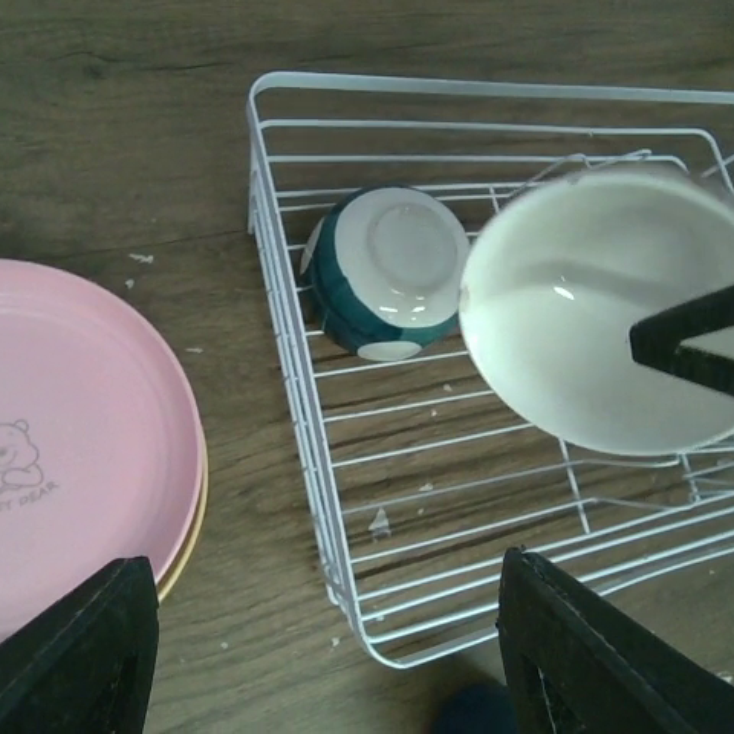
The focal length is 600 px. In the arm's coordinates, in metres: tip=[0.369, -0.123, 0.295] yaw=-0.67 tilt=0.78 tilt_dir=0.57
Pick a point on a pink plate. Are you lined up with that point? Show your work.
Pink plate: at (17, 435)
Going straight down, the gripper lands at: (186, 563)
Error right in the picture ~ -0.094 m
Error up in the picture ~ 0.065 m
Picture right, in the arm's axes = (cos(yaw), sin(yaw)) = (cos(-0.67), sin(-0.67)) = (0.784, -0.621)
Picture up, in the arm's axes = (-sin(yaw), cos(yaw)) = (0.621, 0.784)
Move = error right * picture right + error up * picture up = -0.094 * (0.784, -0.621) + 0.065 * (0.621, 0.784) = (-0.033, 0.109) m
Goal = tip + move = (0.369, -0.123) + (-0.033, 0.109) = (0.336, -0.014) m
Length of the move = sqrt((-0.033)**2 + 0.109**2) = 0.114 m
Lined up (within 0.02 m)? 0.114 >= 0.02, so no
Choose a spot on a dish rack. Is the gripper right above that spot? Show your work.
Dish rack: at (428, 477)
Going straight down, the gripper lands at: (186, 563)
Error right in the picture ~ 0.162 m
Error up in the picture ~ 0.055 m
Picture right, in the arm's axes = (cos(yaw), sin(yaw)) = (cos(-0.67), sin(-0.67)) = (0.784, -0.621)
Picture up, in the arm's axes = (-sin(yaw), cos(yaw)) = (0.621, 0.784)
Move = error right * picture right + error up * picture up = 0.162 * (0.784, -0.621) + 0.055 * (0.621, 0.784) = (0.161, -0.057) m
Goal = tip + move = (0.369, -0.123) + (0.161, -0.057) = (0.530, -0.180) m
Length of the move = sqrt(0.161**2 + (-0.057)**2) = 0.171 m
Lined up (within 0.02 m)? 0.171 >= 0.02, so no
